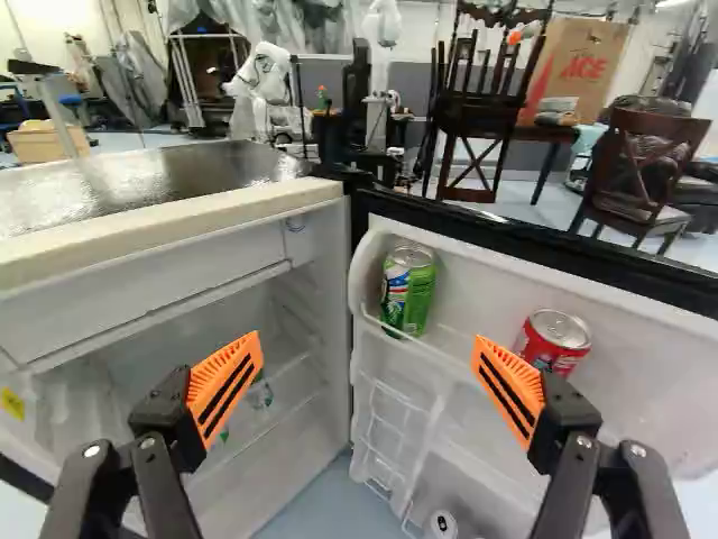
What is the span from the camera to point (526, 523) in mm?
417

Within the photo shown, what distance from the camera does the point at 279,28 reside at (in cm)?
280.4

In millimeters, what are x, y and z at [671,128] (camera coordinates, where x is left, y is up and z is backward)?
(-1362, 688, -1164)

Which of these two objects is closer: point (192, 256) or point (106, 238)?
point (106, 238)

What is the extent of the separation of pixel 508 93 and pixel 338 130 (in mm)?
1419

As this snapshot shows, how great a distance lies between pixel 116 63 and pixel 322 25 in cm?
498.4

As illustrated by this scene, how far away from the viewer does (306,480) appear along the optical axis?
69.5cm

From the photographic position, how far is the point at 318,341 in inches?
25.50

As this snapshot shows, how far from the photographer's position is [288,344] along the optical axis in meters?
0.77

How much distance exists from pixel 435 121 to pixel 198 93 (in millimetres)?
4524

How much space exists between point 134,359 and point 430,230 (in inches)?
26.69

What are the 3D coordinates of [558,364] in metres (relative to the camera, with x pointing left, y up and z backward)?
(-0.174, -0.079, -0.249)

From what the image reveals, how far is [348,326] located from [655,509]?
44.2 centimetres

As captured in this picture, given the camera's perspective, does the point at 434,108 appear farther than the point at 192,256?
Yes

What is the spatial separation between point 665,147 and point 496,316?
1.69 meters

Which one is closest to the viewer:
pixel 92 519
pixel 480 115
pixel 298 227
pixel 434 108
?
pixel 92 519

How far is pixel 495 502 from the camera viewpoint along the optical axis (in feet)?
1.47

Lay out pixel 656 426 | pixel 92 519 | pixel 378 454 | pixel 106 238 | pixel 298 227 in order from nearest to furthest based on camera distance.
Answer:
pixel 92 519, pixel 106 238, pixel 656 426, pixel 298 227, pixel 378 454

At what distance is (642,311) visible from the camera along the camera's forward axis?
232 millimetres

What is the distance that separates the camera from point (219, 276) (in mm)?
395

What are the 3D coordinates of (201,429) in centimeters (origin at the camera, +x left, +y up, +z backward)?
(7.4, -6.5, -11.5)

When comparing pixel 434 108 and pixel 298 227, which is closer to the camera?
pixel 298 227

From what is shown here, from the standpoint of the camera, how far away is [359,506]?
0.69 meters
